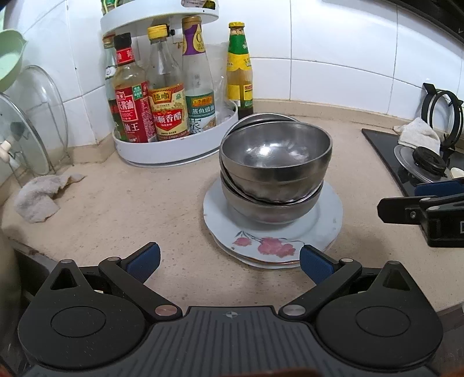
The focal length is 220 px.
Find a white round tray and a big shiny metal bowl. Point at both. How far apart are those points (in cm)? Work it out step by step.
White round tray: at (190, 148), depth ~ 38.9 cm
Big shiny metal bowl: at (287, 146), depth ~ 23.9 cm
Offset across the image ~ 14.2 cm
Depth offset = 38.9 - 23.9 = 15.0 cm
Total distance = sqrt(offset across the image**2 + depth offset**2) = sqrt(14.2**2 + 15.0**2) = 20.7 cm
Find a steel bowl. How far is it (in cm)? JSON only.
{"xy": [266, 214], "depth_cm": 20.8}
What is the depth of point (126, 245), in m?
0.266
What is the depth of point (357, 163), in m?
0.387
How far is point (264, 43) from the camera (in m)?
0.474
